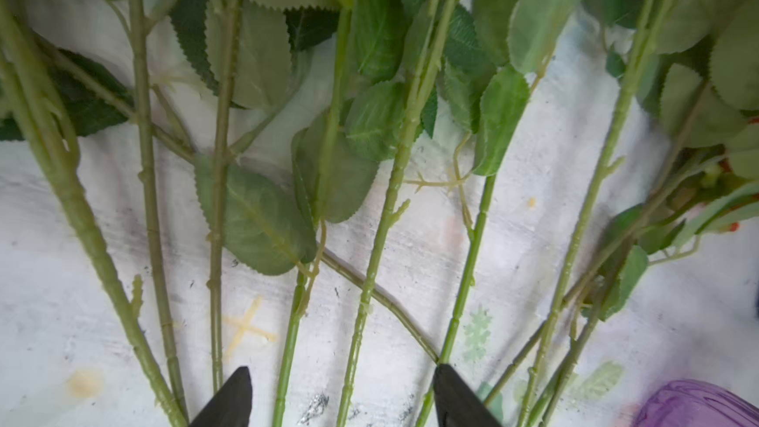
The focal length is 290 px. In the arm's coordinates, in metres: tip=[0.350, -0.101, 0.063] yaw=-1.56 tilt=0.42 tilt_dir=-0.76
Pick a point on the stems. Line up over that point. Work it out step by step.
Stems: at (288, 351)
Spot straight below the gripper: (314, 306)
Gap right in the picture ≈ -0.013 m
Gap up in the picture ≈ -0.018 m
Picture right, in the arm's axes = (cos(yaw), sin(yaw)) = (cos(-1.56), sin(-1.56)) = (0.011, -1.000)
Picture up, in the arm's axes = (-sin(yaw), cos(yaw)) = (1.000, 0.011)
Move = gap right × picture right + gap up × picture up = -0.013 × (0.011, -1.000) + (-0.018) × (1.000, 0.011) = (-0.018, 0.013) m
New position = tip + move = (0.350, -0.101) + (-0.018, 0.013) = (0.332, -0.088) m
Length of the move = √((-0.018)² + 0.013²) = 0.022 m
Lined up before the move (within 0.02 m)? 0.022 ≥ 0.02, so no
